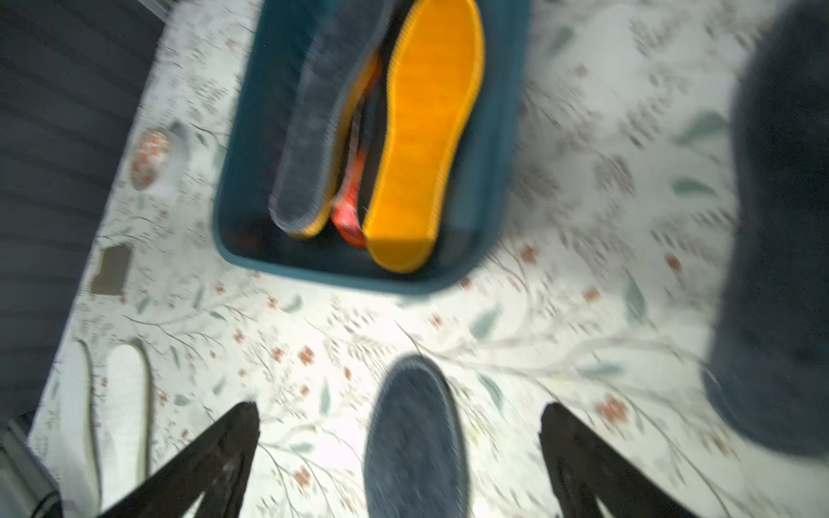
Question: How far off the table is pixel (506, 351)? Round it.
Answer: 0.00 m.

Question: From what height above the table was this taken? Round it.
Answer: 0.24 m.

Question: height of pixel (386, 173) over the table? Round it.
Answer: 0.03 m.

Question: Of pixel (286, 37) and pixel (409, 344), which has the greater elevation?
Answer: Pixel (286, 37).

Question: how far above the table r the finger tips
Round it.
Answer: 0.14 m.

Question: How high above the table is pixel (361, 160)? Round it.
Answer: 0.03 m.

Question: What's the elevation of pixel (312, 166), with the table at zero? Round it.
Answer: 0.05 m.

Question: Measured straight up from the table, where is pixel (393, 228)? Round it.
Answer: 0.03 m.

